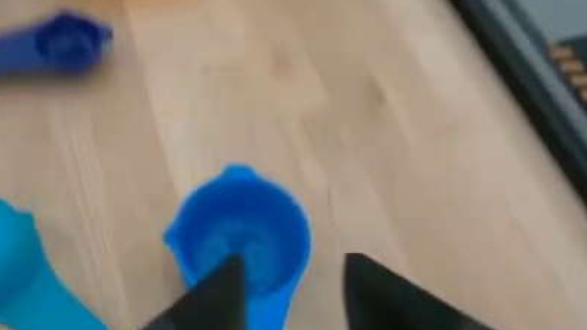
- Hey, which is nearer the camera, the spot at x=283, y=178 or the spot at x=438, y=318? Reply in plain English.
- Between the spot at x=283, y=178 and the spot at x=438, y=318, the one that comes first in depth is the spot at x=438, y=318.
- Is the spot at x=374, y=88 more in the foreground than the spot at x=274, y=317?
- No.
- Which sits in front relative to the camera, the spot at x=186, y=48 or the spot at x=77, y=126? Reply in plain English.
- Of the spot at x=77, y=126 and the spot at x=186, y=48, the one nearer the lens is the spot at x=77, y=126.
